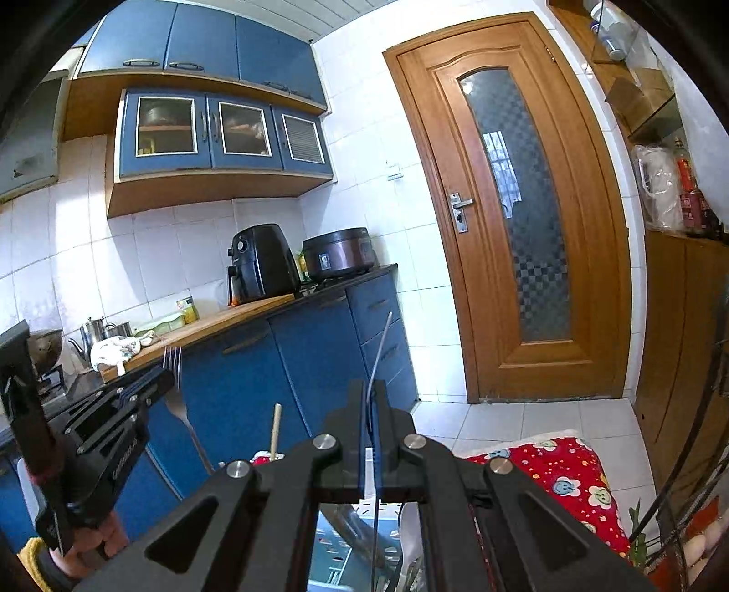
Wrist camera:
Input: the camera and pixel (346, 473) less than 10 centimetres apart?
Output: Yes.
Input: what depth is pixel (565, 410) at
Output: Around 103.9 centimetres.
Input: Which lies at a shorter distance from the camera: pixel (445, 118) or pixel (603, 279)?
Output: Pixel (603, 279).
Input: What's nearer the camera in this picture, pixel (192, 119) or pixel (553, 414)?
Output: Pixel (192, 119).
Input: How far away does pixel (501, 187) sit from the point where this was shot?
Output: Around 100.4 centimetres.
